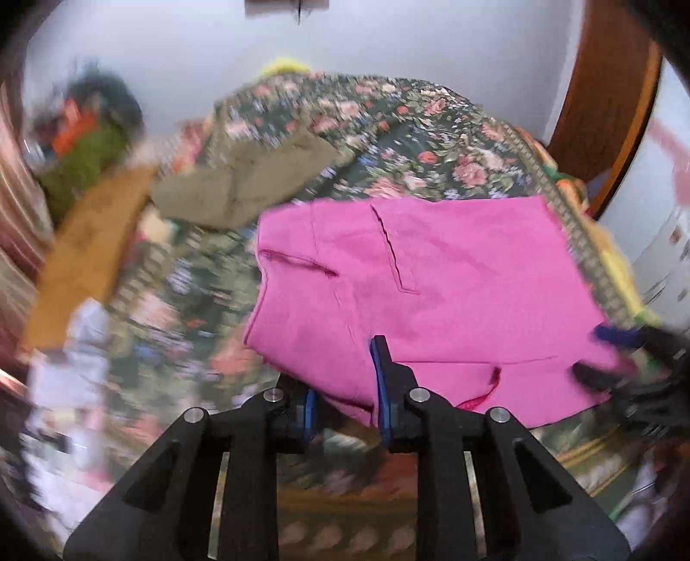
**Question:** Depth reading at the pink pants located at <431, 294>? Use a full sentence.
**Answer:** The camera's distance to the pink pants located at <431, 294> comes out to 17.0 cm.

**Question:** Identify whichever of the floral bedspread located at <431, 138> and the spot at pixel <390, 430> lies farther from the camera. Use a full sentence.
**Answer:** In terms of distance to the camera, between the floral bedspread located at <431, 138> and the spot at pixel <390, 430> the larger belongs to the floral bedspread located at <431, 138>.

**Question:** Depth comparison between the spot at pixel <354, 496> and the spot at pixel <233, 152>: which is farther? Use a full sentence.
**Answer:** As for the spot at pixel <354, 496> and the spot at pixel <233, 152>, the farther away is the spot at pixel <233, 152>.

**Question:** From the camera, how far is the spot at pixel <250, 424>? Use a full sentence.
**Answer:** In camera coordinates, the spot at pixel <250, 424> has a depth of 6.5 cm.

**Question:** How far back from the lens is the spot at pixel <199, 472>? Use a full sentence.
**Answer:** The camera's distance to the spot at pixel <199, 472> comes out to 4.7 cm.

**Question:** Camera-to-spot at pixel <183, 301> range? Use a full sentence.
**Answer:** The camera sees the spot at pixel <183, 301> at a depth of 27.7 cm.

